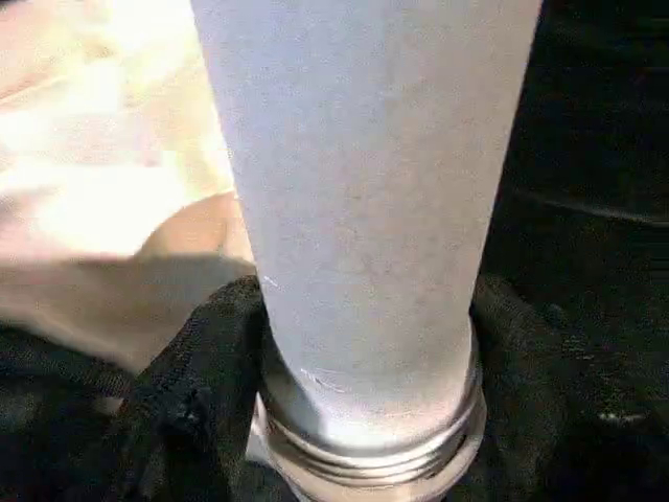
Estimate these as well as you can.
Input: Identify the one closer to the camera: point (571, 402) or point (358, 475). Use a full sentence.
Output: Of point (571, 402) and point (358, 475), the camera is closer to point (571, 402).
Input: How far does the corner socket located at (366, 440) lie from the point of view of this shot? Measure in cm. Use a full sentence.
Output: Seen from the camera, the corner socket located at (366, 440) lies at a depth of 8.5 cm.
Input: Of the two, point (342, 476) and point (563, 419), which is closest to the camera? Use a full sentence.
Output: Point (342, 476) and point (563, 419) differ in depth, and the closer of them is point (563, 419).
